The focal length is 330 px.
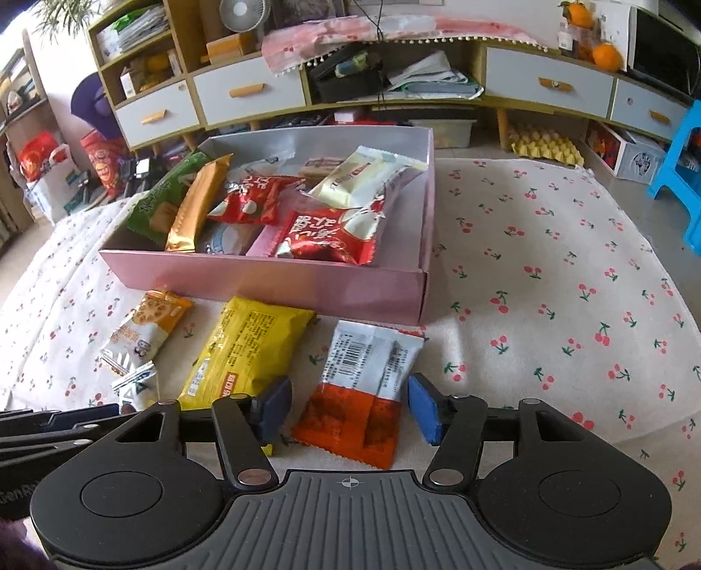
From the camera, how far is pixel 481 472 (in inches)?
4.73

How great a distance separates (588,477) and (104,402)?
0.249 metres

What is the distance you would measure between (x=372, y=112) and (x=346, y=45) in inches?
9.05

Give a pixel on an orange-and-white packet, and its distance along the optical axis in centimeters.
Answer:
(363, 390), 15.5 centimeters

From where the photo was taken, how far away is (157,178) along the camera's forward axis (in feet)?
3.468

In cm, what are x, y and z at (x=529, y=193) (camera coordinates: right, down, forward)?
(16.6, -10.2, 26.1)

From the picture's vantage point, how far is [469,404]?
8.9 cm

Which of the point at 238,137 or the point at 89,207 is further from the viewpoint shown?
the point at 89,207

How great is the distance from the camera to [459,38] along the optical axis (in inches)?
25.63

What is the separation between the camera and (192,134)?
0.983 metres

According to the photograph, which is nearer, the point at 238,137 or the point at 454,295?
the point at 454,295

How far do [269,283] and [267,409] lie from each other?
9.7 cm

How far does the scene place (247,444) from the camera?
69mm

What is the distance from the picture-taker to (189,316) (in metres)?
0.209

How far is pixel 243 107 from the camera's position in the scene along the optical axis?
0.878m

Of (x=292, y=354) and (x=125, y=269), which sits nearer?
(x=292, y=354)

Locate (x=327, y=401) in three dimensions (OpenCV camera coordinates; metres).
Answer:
(-0.012, 0.048, 0.155)

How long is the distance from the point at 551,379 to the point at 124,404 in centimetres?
24.1
